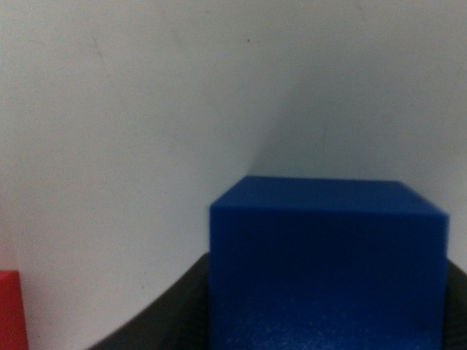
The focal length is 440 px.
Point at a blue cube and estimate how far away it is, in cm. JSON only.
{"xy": [329, 246], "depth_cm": 9.7}
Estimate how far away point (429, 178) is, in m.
0.141
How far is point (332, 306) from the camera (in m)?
0.098
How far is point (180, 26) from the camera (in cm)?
13.8
